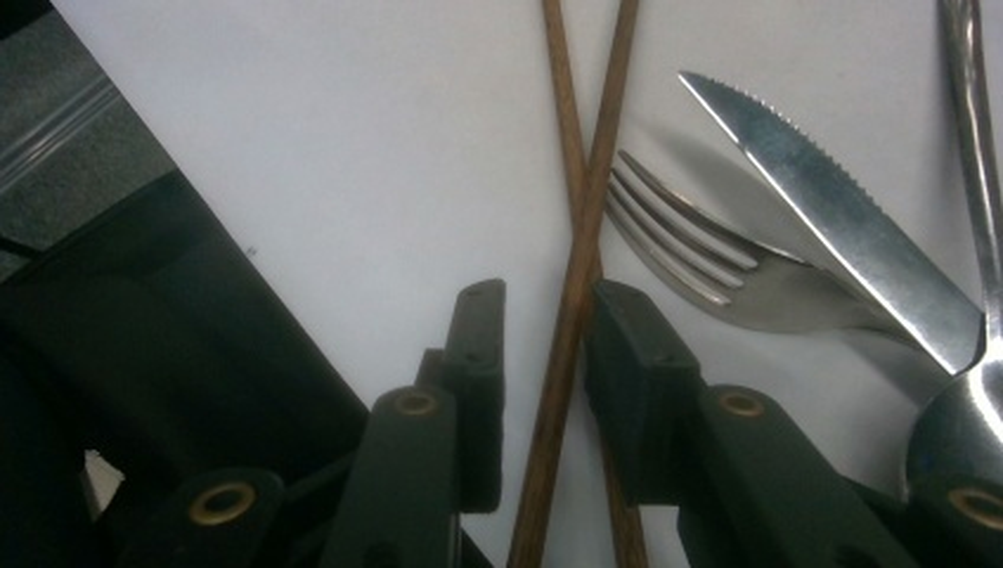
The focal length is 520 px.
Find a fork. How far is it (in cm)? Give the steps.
Position in the image: (758, 287)
Endpoints: (725, 319), (768, 246)
Apparent size = sqrt((768 - 725)**2 + (319 - 246)**2) = 85 px
Real size ~ 2.0 cm
Depth = focal length * real size / apparent size = 520 * 2.0 / 85 = 12.2 cm
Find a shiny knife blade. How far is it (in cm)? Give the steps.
Position in the image: (907, 285)
Endpoints: (709, 78), (973, 353)
Apparent size = sqrt((973 - 709)**2 + (353 - 78)**2) = 381 px
Real size ~ 8.2 cm
Depth = focal length * real size / apparent size = 520 * 8.2 / 381 = 11.2 cm
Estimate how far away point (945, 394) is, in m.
0.10
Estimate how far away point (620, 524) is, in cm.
11.3
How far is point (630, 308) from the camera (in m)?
0.09
